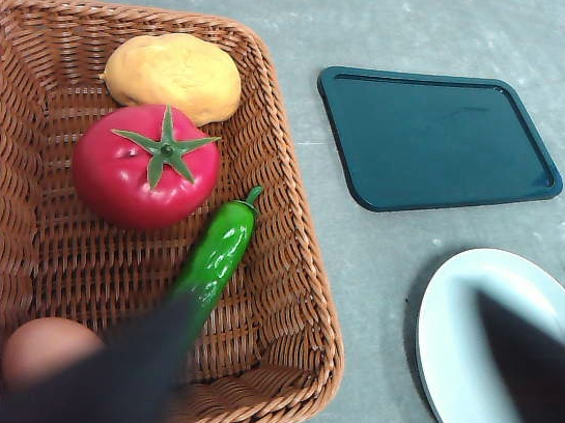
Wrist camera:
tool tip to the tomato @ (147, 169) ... 18.6 cm
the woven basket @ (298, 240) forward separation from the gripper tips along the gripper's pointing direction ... 16.7 cm
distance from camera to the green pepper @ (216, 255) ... 29.8 cm
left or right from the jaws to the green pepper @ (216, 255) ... left
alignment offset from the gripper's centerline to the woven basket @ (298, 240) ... left 2.5 cm, then down 7.3 cm
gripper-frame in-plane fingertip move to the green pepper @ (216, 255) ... left 7.6 cm, then down 7.9 cm
